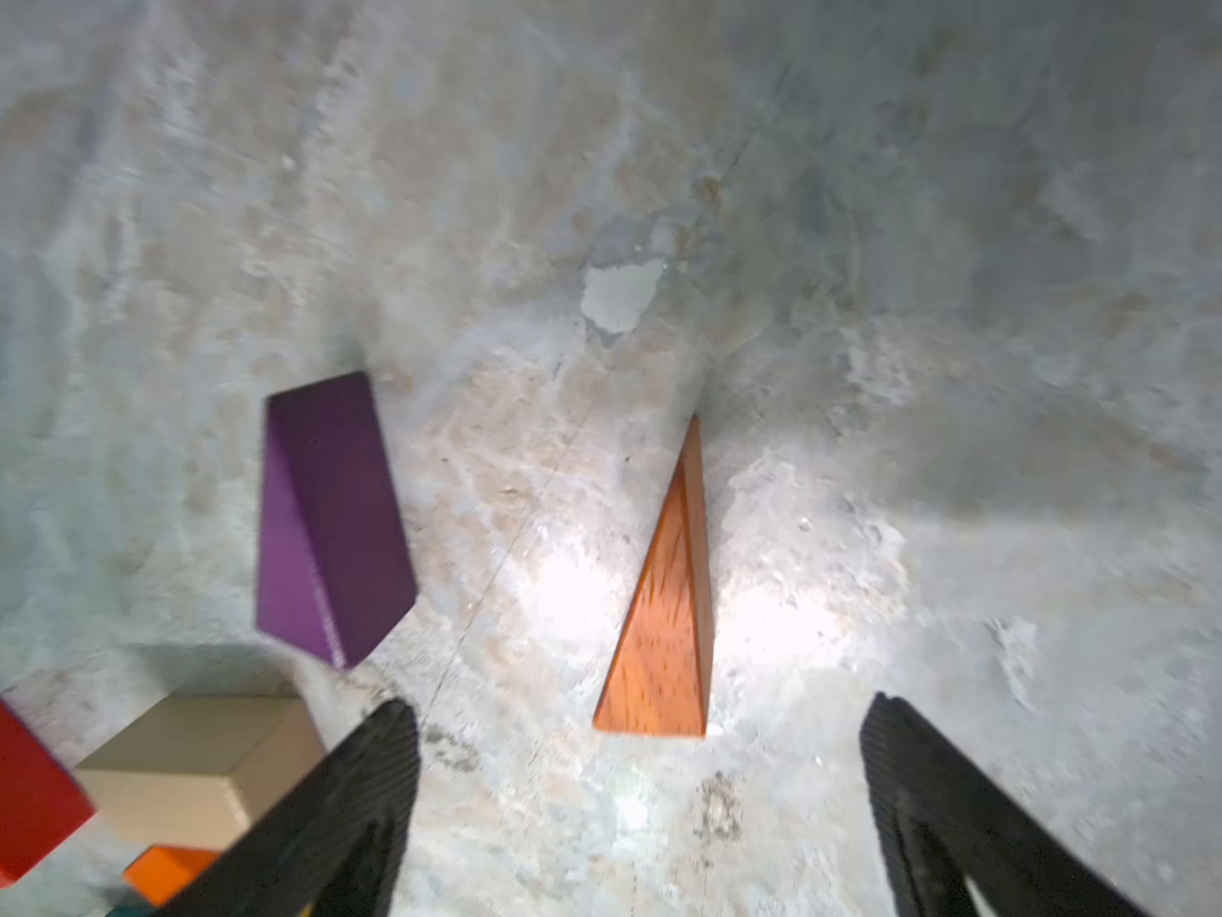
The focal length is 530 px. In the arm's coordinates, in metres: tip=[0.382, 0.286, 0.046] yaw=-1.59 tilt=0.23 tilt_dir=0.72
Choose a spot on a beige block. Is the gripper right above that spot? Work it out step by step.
Beige block: pixel (189, 776)
Where the gripper would land: (643, 730)
Error right in the image ≈ -0.127 m
Error up in the image ≈ -0.043 m
Image right, in the arm's axes = (cos(yaw), sin(yaw)) = (cos(-1.59), sin(-1.59)) = (-0.019, -1.000)
Image up, in the arm's axes = (-sin(yaw), cos(yaw)) = (1.000, -0.019)
Move = error right * image right + error up * image up = -0.127 * (-0.019, -1.000) + (-0.043) * (1.000, -0.019) = (-0.041, 0.128) m
Target = tip + move = (0.382, 0.286) + (-0.041, 0.128) = (0.341, 0.414) m
Length of the move = sqrt((-0.041)^2 + 0.128^2) = 0.134 m
Lined up (within 0.02 m)? 0.134 >= 0.02, so no
